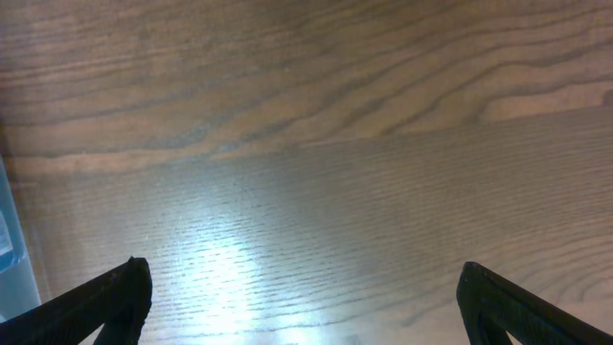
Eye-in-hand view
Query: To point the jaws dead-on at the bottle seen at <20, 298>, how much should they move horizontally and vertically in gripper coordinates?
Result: Left 240 mm, down 135 mm.
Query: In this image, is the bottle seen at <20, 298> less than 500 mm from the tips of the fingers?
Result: Yes.
